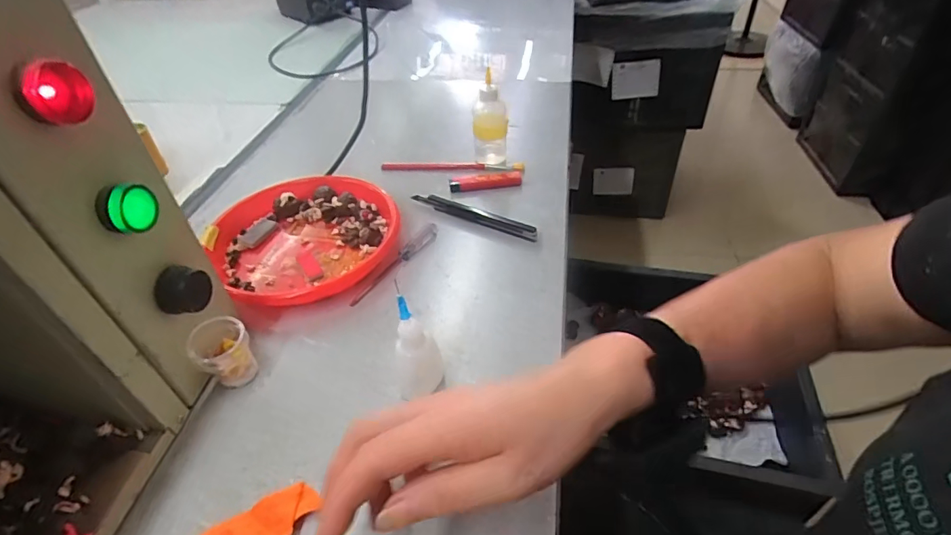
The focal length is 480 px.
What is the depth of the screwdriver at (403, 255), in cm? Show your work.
Edges: (349, 302), (436, 226)
Physical span across the line of sight ≈ 10.8 cm
Span in pixels = √((436 - 349)² + (302 - 226)²) = 116 px
Depth = focal length × physical span / span in pixels = 480 × 10.8 / 116 = 44.7 cm
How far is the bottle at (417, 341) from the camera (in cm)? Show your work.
Edges: (395, 278), (407, 400)
Physical span across the line of sight ≈ 8.1 cm
Span in pixels = √((407 - 395)² + (400 - 278)²) = 123 px
Depth = focal length × physical span / span in pixels = 480 × 8.1 / 123 = 31.6 cm
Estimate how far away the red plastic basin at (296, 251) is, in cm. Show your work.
Edges: (217, 273), (395, 202)
Physical span across the line of sight ≈ 19.0 cm
Span in pixels = √((395 - 217)² + (273 - 202)²) = 192 px
Depth = focal length × physical span / span in pixels = 480 × 19.0 / 192 = 47.5 cm
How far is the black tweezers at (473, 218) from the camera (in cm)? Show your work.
Edges: (412, 195), (537, 235)
Physical span across the line of sight ≈ 13.4 cm
Span in pixels = √((537 - 412)² + (235 - 195)²) = 131 px
Depth = focal length × physical span / span in pixels = 480 × 13.4 / 131 = 49.1 cm
